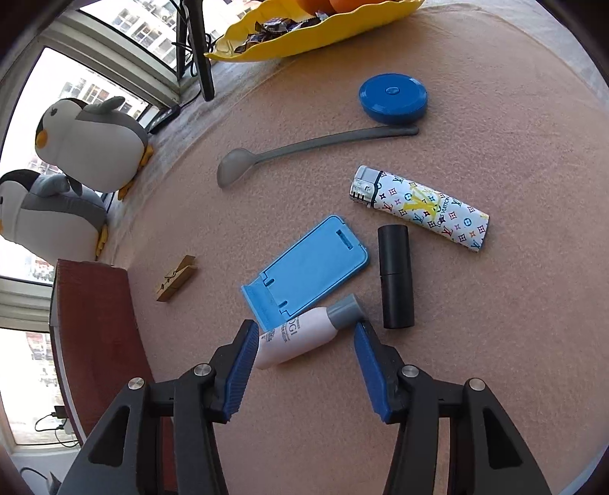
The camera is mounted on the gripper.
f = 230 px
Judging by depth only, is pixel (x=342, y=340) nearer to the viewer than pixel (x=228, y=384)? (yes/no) No
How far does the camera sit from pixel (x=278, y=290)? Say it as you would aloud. Fourteen centimetres
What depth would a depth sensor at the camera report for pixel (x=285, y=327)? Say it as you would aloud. Twelve centimetres
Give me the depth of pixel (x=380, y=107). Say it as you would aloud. Twelve centimetres
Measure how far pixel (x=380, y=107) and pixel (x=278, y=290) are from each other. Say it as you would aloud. Fourteen centimetres
